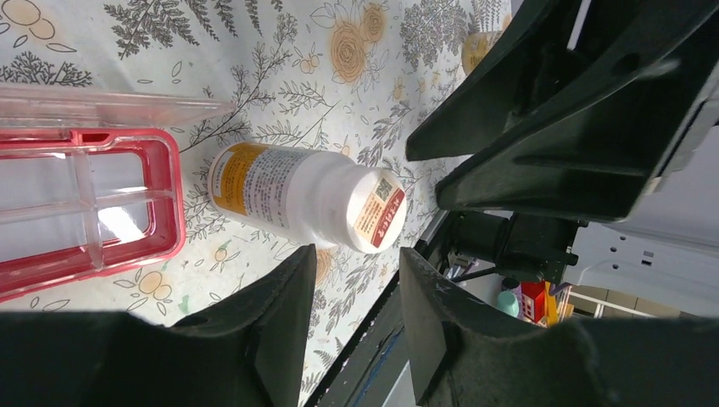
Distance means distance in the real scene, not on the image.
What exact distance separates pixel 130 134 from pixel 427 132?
138 millimetres

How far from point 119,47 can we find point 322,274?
212 mm

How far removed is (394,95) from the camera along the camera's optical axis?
1.137 ft

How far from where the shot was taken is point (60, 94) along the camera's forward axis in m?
0.096

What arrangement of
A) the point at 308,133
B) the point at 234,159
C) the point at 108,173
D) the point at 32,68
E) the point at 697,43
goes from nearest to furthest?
the point at 697,43 < the point at 32,68 < the point at 108,173 < the point at 234,159 < the point at 308,133

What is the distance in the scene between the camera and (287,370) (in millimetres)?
89

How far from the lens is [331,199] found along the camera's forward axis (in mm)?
159

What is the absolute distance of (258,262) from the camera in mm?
256

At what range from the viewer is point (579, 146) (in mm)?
144

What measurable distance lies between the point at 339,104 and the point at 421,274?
0.699ft

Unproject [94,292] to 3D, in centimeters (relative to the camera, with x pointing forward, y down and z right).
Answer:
(17.9, 4.2, -13.2)

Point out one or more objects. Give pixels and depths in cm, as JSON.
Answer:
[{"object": "bottle", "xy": [296, 197], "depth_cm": 16.9}, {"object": "box", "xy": [169, 203], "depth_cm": 18.6}]

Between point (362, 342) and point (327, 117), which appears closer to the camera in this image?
point (327, 117)

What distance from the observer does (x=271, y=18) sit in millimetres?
228

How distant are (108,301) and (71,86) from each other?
10.5 cm

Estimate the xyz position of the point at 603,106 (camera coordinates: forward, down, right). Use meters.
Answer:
(0.134, -0.038, 0.090)

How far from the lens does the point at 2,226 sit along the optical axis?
0.145m

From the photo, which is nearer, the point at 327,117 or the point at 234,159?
the point at 234,159
